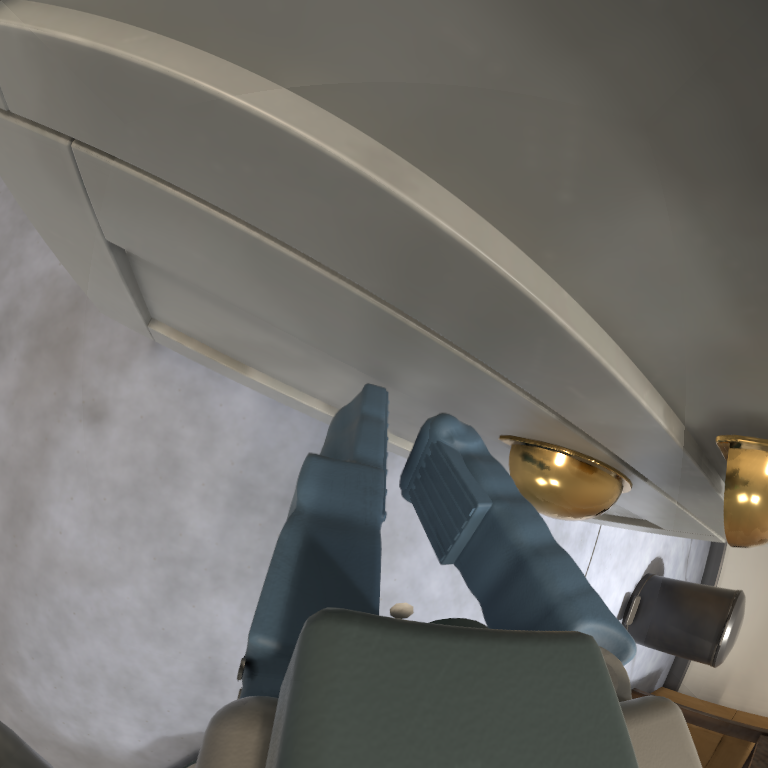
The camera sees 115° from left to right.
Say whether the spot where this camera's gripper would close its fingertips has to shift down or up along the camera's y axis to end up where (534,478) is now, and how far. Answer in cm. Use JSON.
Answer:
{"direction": "down", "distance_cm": 2.7}

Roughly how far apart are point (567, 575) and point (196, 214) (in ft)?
0.414

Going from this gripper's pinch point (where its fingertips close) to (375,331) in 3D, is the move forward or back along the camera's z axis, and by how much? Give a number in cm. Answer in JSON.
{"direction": "back", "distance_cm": 3.8}

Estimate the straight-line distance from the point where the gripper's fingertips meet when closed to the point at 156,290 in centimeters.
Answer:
14.1

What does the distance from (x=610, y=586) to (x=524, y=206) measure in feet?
3.840

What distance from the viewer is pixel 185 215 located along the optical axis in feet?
0.267

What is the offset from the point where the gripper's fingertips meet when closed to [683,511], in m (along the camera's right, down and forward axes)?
(0.203, 0.069, 0.043)

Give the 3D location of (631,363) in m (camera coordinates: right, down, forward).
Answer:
(0.065, -0.005, 0.086)

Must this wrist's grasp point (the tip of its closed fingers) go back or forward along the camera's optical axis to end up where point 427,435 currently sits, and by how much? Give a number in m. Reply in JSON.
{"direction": "back", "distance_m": 0.021}

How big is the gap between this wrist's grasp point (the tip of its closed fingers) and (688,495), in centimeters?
17.0

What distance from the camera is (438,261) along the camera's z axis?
0.069 metres

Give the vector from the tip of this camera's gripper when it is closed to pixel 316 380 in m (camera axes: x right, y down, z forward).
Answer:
(-0.040, -0.018, 0.089)

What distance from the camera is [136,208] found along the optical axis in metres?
0.084

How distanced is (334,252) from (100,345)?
46.4 centimetres

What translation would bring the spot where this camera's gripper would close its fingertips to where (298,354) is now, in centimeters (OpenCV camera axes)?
(-4.2, -3.1, 4.7)

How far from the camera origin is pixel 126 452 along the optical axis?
396 millimetres

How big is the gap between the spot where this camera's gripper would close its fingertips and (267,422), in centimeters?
36.9

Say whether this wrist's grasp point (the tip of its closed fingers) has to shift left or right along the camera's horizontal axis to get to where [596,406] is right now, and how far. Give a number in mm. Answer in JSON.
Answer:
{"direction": "right", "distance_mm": 65}

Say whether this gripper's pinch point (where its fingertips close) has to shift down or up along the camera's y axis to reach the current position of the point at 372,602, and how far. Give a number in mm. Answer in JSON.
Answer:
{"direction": "down", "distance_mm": 21}

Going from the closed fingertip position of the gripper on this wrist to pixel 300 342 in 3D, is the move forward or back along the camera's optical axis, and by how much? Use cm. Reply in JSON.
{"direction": "forward", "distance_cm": 2.6}
